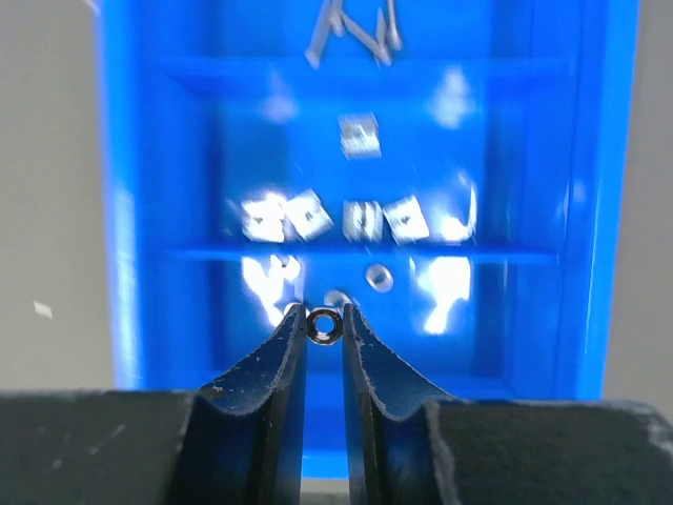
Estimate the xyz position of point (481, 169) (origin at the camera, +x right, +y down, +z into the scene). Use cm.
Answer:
(8.2, -4.9, 23.4)

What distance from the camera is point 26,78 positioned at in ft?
0.790

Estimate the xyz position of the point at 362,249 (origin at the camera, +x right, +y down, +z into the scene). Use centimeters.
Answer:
(1.3, -0.3, 21.2)

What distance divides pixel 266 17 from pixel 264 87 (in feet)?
0.166

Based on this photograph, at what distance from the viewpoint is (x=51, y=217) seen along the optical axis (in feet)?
0.822

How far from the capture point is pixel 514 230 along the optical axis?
0.231 m

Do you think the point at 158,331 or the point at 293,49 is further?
the point at 293,49

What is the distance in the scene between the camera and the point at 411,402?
67 mm

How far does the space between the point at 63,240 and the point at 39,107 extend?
0.261 feet

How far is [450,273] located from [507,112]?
0.314 feet

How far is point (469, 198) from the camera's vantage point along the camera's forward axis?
23.6cm

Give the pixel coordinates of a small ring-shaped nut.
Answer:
(325, 325)

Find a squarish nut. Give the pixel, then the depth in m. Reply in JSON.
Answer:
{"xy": [360, 136], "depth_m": 0.232}

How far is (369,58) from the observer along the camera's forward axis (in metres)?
0.228

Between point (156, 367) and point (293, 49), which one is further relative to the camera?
point (293, 49)

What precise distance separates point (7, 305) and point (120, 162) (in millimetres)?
171

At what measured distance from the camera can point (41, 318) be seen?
0.850 ft

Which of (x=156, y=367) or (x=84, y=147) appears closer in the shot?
(x=156, y=367)

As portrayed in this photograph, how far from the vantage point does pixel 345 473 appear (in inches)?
7.16
